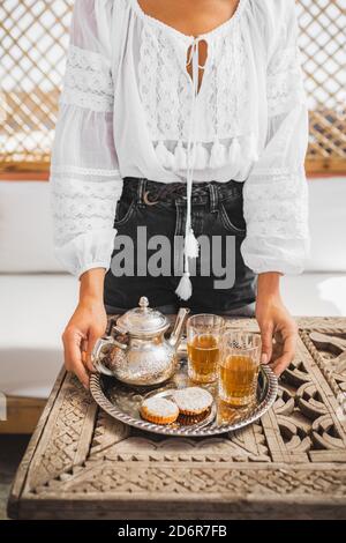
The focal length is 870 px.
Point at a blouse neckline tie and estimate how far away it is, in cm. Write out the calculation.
Position in the image: (189, 177)
Edges: (185, 299), (198, 36)
Apparent size = √((198 - 185)² + (299 - 36)²) = 263 px
Actual size ≈ 48.7 cm
Depth = focal length · actual size / apparent size = 870 · 48.7 / 263 = 161.1 cm
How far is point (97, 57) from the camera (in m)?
1.523
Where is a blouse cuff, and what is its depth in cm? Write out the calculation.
Position in the image: (276, 254)
Edges: (241, 252), (308, 255)
Apparent size = √((308 - 241)² + (255 - 252)²) = 67 px
Actual size ≈ 12.1 cm
Depth = focal length · actual size / apparent size = 870 · 12.1 / 67 = 157.1 cm
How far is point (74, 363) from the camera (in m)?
1.398
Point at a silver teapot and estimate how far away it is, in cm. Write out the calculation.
Position in the image: (140, 347)
Edges: (100, 372), (188, 312)
Apparent size = √((188 - 100)² + (372 - 312)²) = 107 px
Actual size ≈ 16.9 cm
Depth = focal length · actual size / apparent size = 870 · 16.9 / 107 = 137.4 cm
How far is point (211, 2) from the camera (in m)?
1.525
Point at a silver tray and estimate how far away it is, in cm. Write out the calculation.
Position in the image: (208, 426)
Edges: (95, 399), (270, 406)
Apparent size = √((270 - 95)² + (406 - 399)²) = 175 px
Actual size ≈ 27.5 cm
Depth = focal length · actual size / apparent size = 870 · 27.5 / 175 = 136.7 cm
